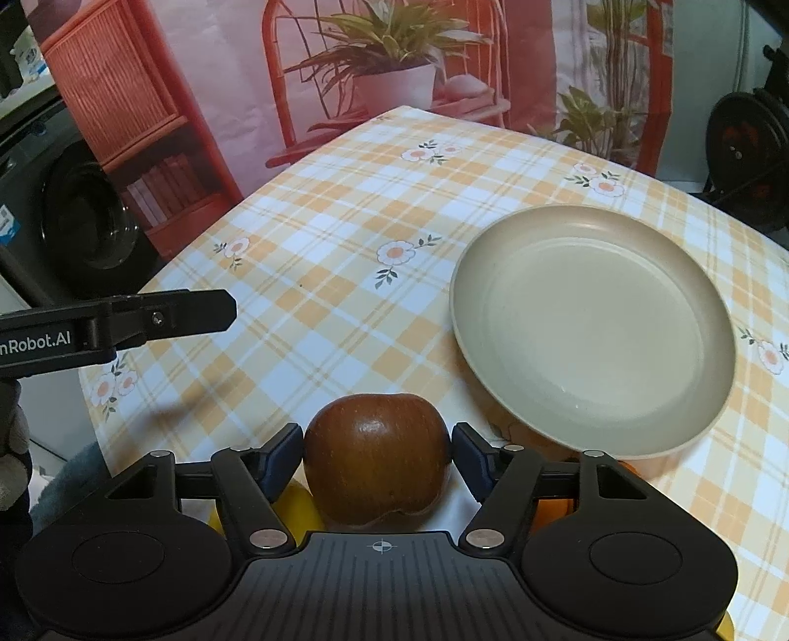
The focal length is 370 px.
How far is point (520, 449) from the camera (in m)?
0.096
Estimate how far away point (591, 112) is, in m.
0.573
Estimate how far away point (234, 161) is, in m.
0.543
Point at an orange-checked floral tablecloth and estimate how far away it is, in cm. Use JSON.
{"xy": [345, 256], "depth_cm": 29.8}
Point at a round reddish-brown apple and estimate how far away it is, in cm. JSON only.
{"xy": [376, 455], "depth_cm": 12.3}
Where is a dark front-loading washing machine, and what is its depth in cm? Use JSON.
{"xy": [83, 216], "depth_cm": 79.4}
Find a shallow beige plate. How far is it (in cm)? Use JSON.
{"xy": [592, 335], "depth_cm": 20.2}
